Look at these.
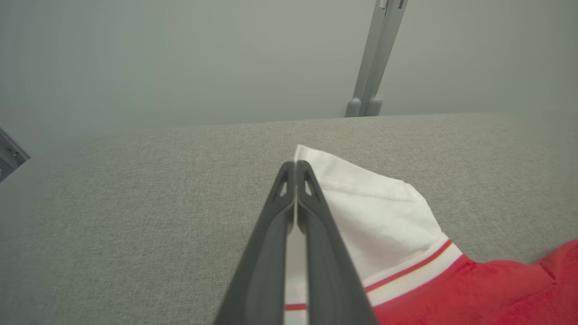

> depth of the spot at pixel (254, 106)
599 millimetres
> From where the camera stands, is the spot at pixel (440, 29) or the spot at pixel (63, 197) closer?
the spot at pixel (63, 197)
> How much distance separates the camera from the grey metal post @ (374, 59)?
556 millimetres
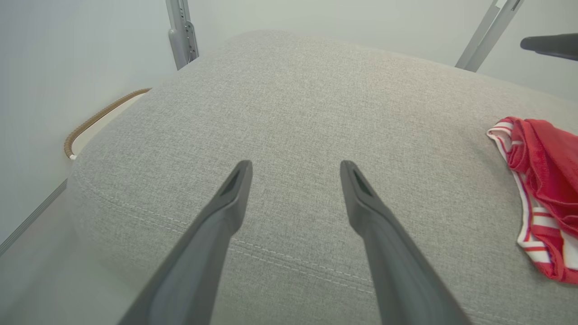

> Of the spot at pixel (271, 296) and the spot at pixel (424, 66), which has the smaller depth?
the spot at pixel (271, 296)
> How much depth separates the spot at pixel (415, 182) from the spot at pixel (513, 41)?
403 millimetres
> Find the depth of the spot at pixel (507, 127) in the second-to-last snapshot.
338 millimetres
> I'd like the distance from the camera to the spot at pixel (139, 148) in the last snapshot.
215 millimetres
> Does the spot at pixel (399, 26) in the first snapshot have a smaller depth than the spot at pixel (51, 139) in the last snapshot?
no
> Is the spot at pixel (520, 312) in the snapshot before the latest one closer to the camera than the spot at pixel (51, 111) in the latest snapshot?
yes
